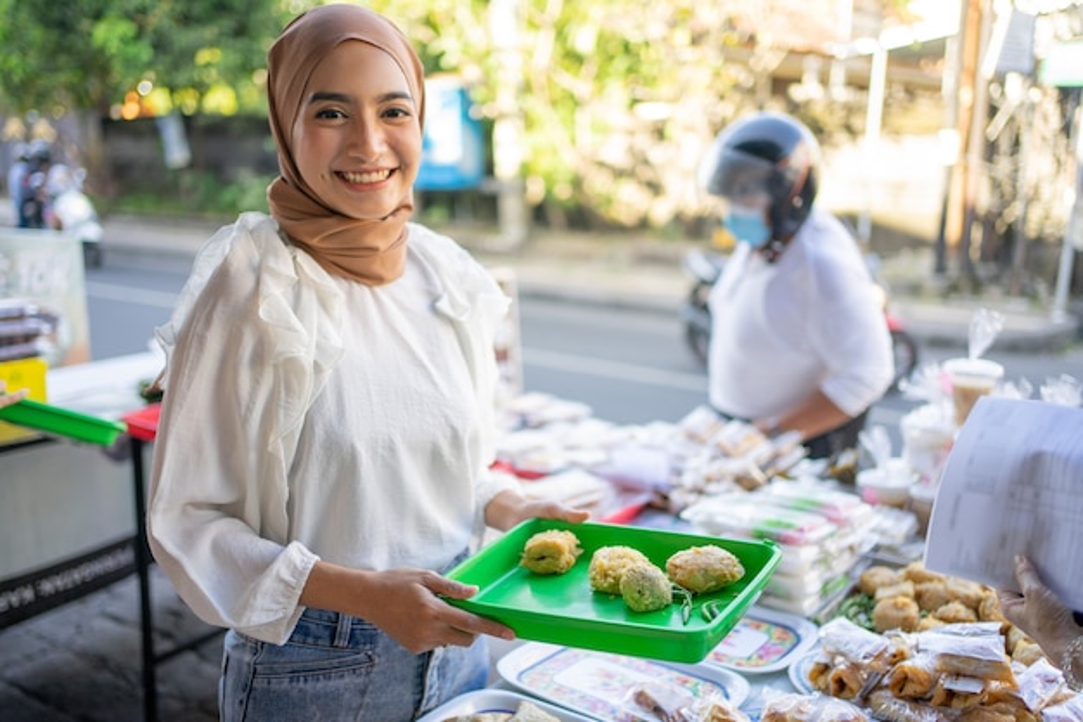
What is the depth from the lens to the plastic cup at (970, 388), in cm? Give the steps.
Opposite edges: (962, 358), (962, 425)
Real size parallel to the image plane ~ 17.3 cm
Size in the image = 425 - 358 = 67 px
Focal length ~ 910 px
Distance = focal length * real size / size in the image = 910 * 17.3 / 67 = 235.0 cm
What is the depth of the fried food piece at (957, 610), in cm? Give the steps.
Opposite edges: (932, 613), (975, 611)
Real size parallel to the image plane ~ 8.7 cm
Size in the image = sqrt((975 - 932)**2 + (613 - 611)**2) = 43 px
Distance = focal length * real size / size in the image = 910 * 8.7 / 43 = 184.1 cm
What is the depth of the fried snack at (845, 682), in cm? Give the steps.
Opposite edges: (829, 670), (866, 682)
Real size parallel to the image plane ~ 6.6 cm
Size in the image = sqrt((866 - 829)**2 + (682 - 670)**2) = 39 px
Distance = focal length * real size / size in the image = 910 * 6.6 / 39 = 154.0 cm
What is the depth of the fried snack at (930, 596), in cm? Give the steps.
Opposite edges: (917, 600), (948, 590)
Real size parallel to the image plane ~ 6.9 cm
Size in the image = sqrt((948 - 917)**2 + (600 - 590)**2) = 33 px
Distance = focal length * real size / size in the image = 910 * 6.9 / 33 = 190.3 cm
